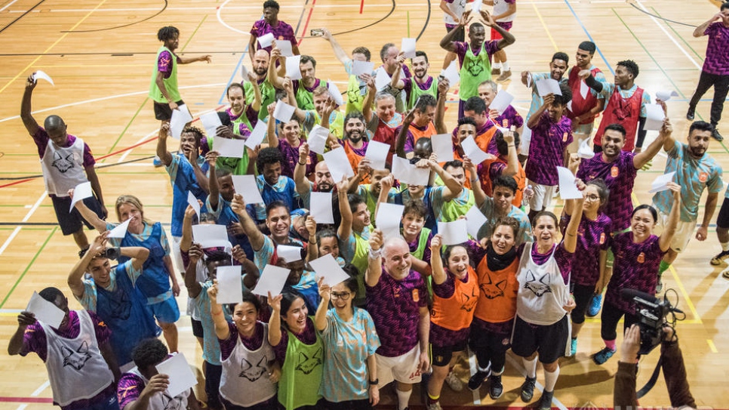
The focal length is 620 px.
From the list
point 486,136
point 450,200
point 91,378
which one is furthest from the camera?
point 486,136

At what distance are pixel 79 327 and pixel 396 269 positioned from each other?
235 cm

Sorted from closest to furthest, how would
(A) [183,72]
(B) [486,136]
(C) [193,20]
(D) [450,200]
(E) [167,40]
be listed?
(D) [450,200], (B) [486,136], (E) [167,40], (A) [183,72], (C) [193,20]

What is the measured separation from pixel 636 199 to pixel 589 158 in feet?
7.75

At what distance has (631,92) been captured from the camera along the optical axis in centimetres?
758

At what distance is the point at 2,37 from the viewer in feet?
47.2

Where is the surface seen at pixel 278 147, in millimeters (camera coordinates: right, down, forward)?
(-919, -610, 6543)

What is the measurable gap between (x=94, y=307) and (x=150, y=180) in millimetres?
4573

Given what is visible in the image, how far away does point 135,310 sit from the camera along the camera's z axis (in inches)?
194

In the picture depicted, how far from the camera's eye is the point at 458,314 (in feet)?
16.0

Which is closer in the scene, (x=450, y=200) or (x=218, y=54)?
(x=450, y=200)

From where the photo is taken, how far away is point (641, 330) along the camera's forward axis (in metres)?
3.91

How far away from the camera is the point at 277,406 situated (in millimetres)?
4742

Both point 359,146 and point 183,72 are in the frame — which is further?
point 183,72

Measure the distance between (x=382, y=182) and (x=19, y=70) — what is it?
10.7 meters

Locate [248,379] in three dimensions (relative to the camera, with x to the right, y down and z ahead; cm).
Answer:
(-85, 127, 450)

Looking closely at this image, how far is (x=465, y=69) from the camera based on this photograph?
8766 mm

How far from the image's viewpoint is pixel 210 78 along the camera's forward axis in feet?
40.1

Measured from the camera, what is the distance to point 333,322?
14.9ft

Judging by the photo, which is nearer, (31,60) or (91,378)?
(91,378)

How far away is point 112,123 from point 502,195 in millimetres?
7790

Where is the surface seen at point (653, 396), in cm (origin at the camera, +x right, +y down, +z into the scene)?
(254, 168, 541)

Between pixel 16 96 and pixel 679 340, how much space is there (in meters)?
11.7
